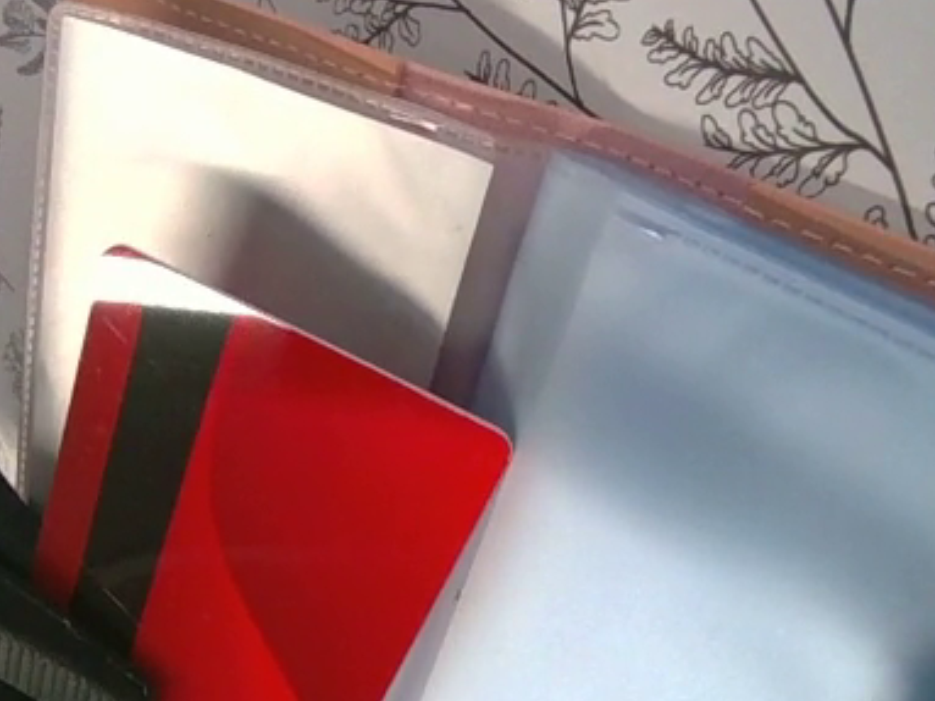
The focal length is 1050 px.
Question: Which image half, right or left, should the arm drop a lid in so it shares a side with the part of the card holder @ (841,516)?
Answer: right

Question: Could the gripper sweep through the whole right half of the photo and hit the sleeved red card @ (274,479)?
Answer: no

